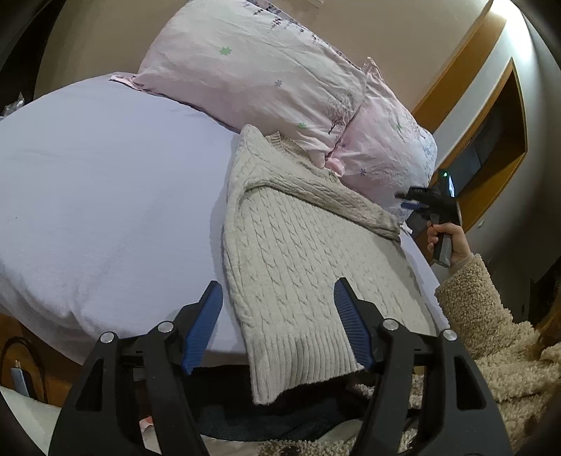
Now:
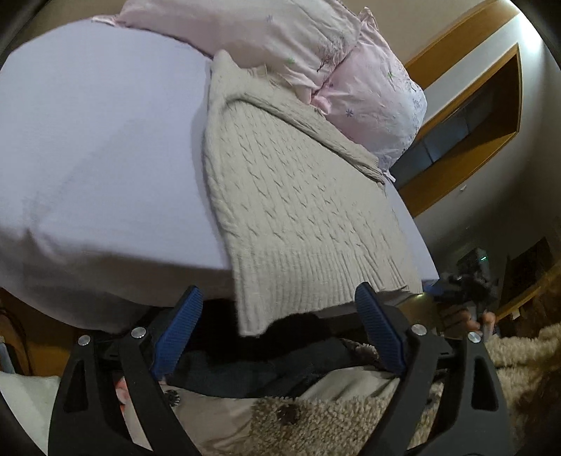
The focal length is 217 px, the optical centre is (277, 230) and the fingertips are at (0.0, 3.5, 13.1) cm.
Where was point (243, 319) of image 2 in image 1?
[256, 391]
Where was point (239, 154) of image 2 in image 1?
[254, 243]
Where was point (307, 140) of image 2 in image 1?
[321, 212]
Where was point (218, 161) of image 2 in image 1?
[235, 255]
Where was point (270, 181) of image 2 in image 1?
[283, 267]
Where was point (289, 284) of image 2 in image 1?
[297, 360]
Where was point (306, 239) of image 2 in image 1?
[315, 320]
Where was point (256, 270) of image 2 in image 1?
[267, 353]
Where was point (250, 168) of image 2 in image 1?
[264, 256]
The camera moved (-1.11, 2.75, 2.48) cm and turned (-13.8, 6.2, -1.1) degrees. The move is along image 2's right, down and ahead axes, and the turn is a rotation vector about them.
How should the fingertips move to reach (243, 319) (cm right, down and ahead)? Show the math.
In image 1: (256, 391)
Lens distortion: too large to triangulate
Depth ~ 11.6 cm
Right of the camera ~ -2.0 cm
Down from the camera ~ 5.1 cm
Offset = (right, down, depth) - fingertips = (-2.0, 5.1, 11.6) - (0.0, 3.5, 13.1) = (-2.0, 1.6, -1.5) cm
Between the fingers? maybe
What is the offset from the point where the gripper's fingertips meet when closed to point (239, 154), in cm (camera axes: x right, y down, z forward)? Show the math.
In image 1: (254, 243)
Lens distortion: too large to triangulate
Depth ~ 17.4 cm
Right of the camera ~ -3.2 cm
Down from the camera ~ -6.4 cm
Offset = (right, down, depth) - fingertips = (-3.2, -6.4, 17.4) - (0.0, 3.5, 13.1) = (-3.2, -9.9, 4.3) cm
Between the fingers? no
